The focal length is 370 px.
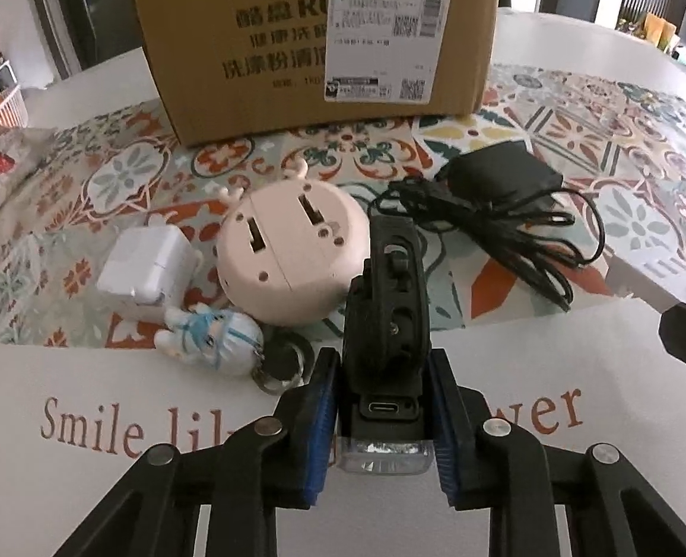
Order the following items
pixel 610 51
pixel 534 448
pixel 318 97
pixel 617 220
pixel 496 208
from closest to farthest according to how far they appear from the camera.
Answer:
1. pixel 534 448
2. pixel 496 208
3. pixel 617 220
4. pixel 318 97
5. pixel 610 51

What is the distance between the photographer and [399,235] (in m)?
0.113

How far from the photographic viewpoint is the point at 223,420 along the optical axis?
14.3cm

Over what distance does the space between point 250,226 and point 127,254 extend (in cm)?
7.1

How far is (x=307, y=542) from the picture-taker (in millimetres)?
113

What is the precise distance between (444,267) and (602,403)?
0.337 feet

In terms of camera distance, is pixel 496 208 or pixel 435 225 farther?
pixel 435 225

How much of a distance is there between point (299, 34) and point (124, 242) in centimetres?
15.9

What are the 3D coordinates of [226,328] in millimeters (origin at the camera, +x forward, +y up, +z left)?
(137, -20, 46)

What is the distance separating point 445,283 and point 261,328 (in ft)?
0.289

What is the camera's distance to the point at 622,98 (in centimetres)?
27.9

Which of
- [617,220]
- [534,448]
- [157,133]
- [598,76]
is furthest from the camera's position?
[598,76]

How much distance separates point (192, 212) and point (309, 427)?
178 millimetres

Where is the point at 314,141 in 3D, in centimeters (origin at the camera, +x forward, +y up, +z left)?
(24.5, 9.6, 2.2)

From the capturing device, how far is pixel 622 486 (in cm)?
4.9

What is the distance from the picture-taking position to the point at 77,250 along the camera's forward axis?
0.211 m

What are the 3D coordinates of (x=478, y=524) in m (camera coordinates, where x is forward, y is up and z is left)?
(0.109, -0.095, -0.048)

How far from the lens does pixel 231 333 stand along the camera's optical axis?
137 mm

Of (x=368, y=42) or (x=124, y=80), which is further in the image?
(x=124, y=80)

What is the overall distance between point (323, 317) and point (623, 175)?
0.795 ft

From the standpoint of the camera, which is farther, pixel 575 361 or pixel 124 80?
pixel 124 80

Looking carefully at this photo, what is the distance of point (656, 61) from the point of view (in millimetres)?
379

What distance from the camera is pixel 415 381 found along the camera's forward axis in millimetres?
102
